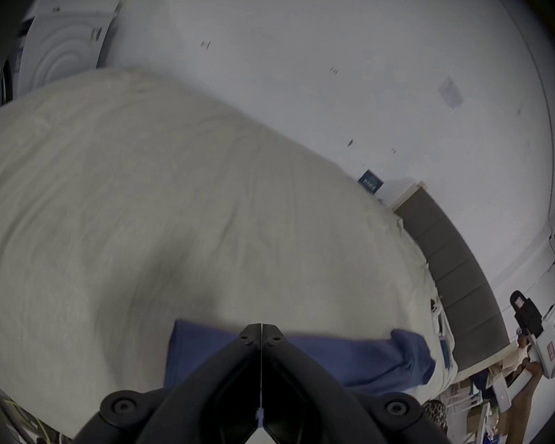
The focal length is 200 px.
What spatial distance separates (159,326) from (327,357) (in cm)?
23.0

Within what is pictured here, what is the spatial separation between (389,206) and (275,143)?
1.08 metres

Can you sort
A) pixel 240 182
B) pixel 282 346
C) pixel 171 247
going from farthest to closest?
pixel 240 182 > pixel 171 247 > pixel 282 346

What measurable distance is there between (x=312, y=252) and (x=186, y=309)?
28.2cm

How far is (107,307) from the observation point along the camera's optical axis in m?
0.14

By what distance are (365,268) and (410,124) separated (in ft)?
3.51

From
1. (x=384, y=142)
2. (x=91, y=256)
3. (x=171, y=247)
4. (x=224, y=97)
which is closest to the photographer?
(x=91, y=256)

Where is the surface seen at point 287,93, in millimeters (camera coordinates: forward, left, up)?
(924, -63, 691)

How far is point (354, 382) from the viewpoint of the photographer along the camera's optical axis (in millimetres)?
222

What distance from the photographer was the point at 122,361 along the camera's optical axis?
0.12m

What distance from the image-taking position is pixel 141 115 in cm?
40.0

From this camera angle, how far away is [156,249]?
222mm

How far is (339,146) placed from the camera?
112.6cm

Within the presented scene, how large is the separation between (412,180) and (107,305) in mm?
1668

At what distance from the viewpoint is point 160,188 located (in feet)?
0.95

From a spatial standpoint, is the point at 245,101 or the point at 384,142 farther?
the point at 384,142

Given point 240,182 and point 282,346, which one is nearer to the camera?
point 282,346

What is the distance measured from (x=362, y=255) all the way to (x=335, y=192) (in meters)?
0.31

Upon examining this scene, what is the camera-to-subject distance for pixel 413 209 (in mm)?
1147

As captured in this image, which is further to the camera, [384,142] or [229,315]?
[384,142]

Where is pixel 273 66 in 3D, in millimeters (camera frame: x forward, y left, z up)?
(826, 3, 808)

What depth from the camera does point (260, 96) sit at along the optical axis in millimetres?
934

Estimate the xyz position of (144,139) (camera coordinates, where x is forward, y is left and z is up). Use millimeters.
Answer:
(342, 281, 186)
